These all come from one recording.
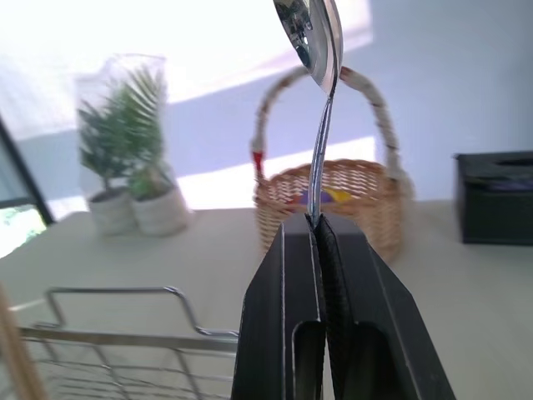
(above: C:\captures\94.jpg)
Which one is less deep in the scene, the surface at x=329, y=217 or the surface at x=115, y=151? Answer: surface at x=329, y=217
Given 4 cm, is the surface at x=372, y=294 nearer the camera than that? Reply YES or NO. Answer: NO.
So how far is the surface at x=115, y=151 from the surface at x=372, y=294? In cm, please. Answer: 63
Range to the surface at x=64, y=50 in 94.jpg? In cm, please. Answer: 76
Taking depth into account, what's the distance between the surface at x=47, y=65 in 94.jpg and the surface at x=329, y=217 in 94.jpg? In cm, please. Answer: 96
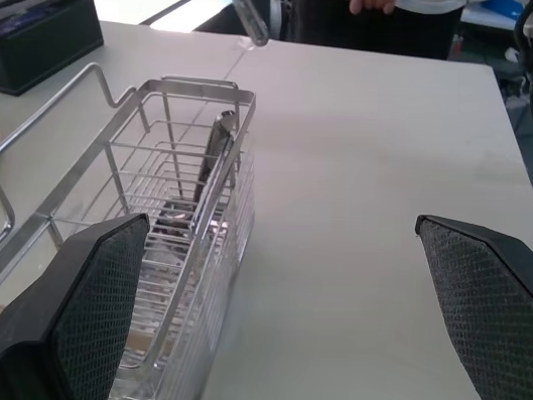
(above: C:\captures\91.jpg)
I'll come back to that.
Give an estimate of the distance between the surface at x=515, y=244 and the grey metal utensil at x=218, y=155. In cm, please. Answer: 18
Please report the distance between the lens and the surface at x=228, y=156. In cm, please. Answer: 22
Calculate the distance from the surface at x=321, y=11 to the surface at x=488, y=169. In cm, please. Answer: 61
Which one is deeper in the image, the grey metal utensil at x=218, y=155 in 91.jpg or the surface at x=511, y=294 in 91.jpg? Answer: grey metal utensil at x=218, y=155 in 91.jpg
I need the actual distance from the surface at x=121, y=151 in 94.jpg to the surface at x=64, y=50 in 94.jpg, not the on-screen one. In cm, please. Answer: 37
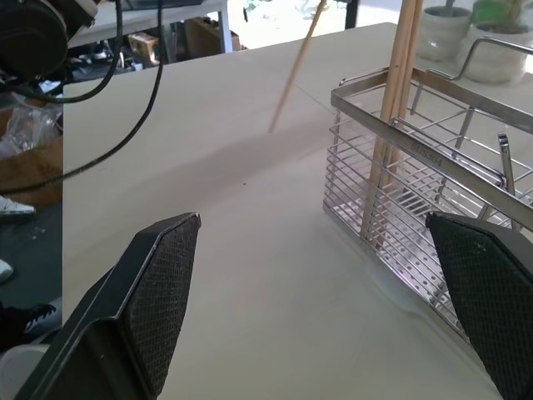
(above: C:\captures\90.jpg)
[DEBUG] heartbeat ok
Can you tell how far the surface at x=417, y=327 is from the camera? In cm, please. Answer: 25
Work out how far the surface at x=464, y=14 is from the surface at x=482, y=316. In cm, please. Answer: 71
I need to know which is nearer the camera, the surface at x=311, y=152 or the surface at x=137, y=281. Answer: surface at x=137, y=281
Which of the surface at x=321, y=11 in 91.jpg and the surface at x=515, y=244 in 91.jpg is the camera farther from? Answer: surface at x=321, y=11 in 91.jpg
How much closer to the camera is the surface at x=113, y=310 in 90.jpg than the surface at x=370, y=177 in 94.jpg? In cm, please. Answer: 39
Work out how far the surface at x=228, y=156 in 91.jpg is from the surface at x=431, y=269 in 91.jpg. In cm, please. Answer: 14
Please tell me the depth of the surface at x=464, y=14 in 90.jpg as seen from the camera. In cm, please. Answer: 59
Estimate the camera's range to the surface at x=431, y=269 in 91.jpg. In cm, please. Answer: 10
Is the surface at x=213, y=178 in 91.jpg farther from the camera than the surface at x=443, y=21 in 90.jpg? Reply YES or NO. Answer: NO.
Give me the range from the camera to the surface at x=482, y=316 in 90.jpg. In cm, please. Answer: 8
